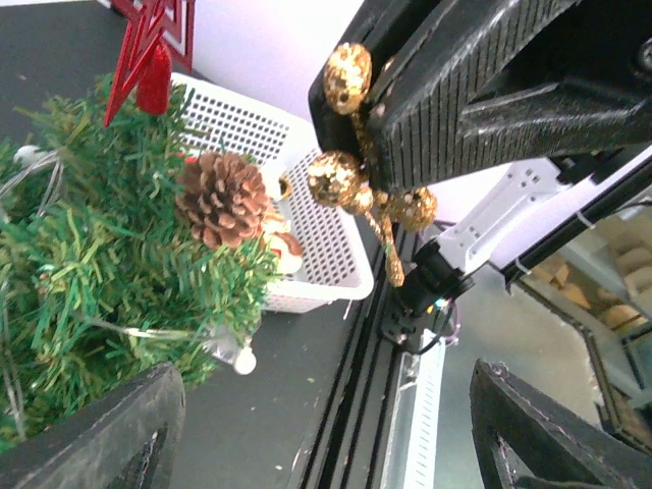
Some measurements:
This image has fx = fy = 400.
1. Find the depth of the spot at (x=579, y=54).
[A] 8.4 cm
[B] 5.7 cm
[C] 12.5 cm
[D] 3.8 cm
[A] 8.4 cm
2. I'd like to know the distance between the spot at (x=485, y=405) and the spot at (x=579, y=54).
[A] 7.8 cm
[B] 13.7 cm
[A] 7.8 cm
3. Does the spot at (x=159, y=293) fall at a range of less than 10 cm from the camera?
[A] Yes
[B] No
[B] No
